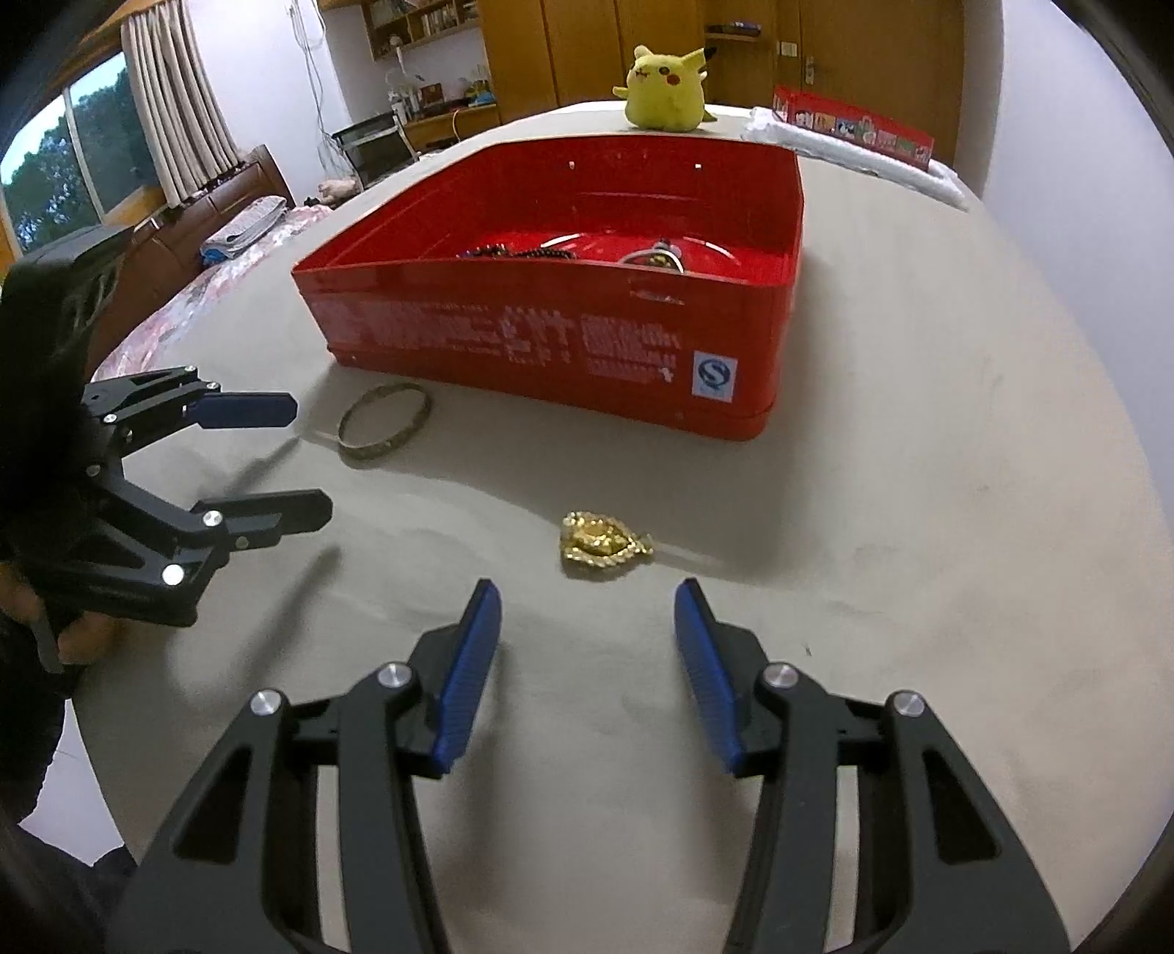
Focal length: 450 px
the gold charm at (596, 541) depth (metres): 0.14
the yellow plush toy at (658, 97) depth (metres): 0.48
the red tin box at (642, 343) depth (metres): 0.15
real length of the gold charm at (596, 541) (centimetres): 3
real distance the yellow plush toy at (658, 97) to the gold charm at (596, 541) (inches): 27
